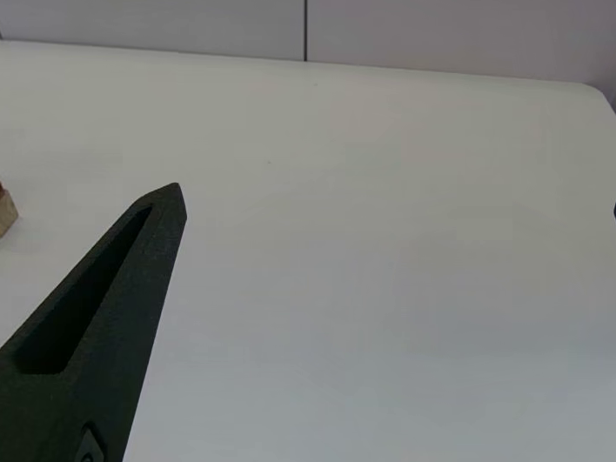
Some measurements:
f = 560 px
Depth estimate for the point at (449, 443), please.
~32.1 centimetres.
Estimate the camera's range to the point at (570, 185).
~51.7 centimetres.
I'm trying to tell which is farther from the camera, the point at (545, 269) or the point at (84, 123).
The point at (84, 123).
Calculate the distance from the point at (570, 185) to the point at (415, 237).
~17.7 centimetres.
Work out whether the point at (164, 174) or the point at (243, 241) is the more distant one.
The point at (164, 174).
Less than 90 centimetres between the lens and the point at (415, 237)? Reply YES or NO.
YES.
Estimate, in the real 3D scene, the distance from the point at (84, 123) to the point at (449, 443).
~47.8 centimetres.
